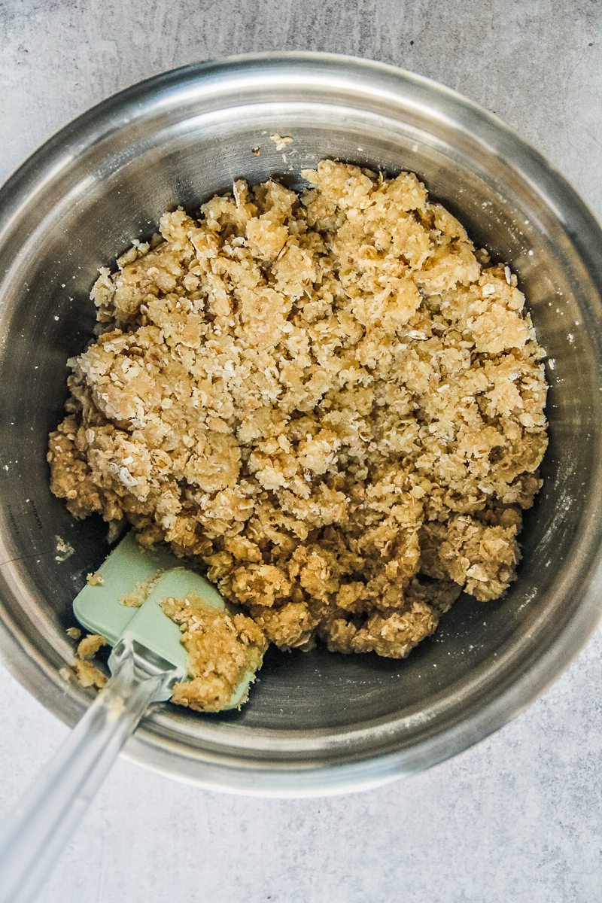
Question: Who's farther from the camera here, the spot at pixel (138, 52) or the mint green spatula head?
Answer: The spot at pixel (138, 52).

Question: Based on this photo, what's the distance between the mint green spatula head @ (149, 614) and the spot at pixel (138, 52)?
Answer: 21.0 cm.

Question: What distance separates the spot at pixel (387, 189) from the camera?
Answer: 32.7 cm.

